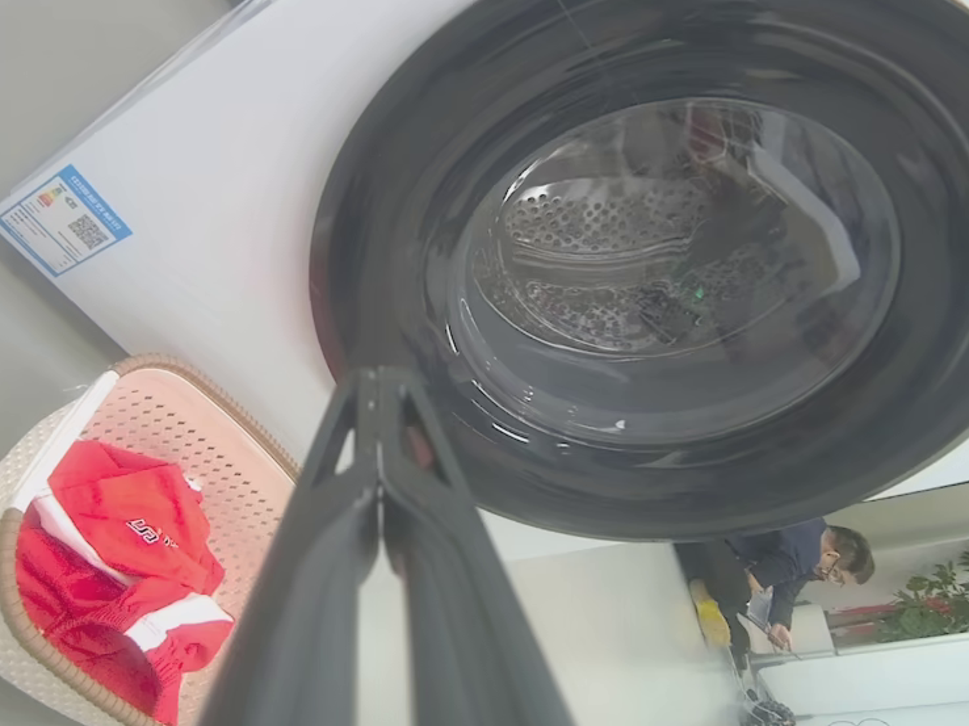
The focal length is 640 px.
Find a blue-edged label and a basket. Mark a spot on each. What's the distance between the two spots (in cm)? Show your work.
Blue-edged label: pixel (64, 223), depth ≈ 51.8 cm
Basket: pixel (152, 407), depth ≈ 54.2 cm
Difference across the image ≈ 16.5 cm
Depth difference = 54.2 − 51.8 = 2.4 cm
Distance = √(difference across the image² + depth difference²) = √(16.5² + 2.4²) = 16.7 cm
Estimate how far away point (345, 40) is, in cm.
37.9
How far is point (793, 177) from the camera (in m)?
0.404
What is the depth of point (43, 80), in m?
0.674
